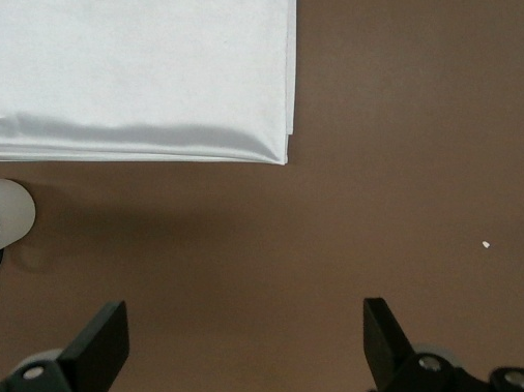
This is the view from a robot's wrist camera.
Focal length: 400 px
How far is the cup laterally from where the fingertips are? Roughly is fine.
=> Left 30 cm.
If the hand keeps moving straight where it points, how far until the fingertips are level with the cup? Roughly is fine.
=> 31 cm.
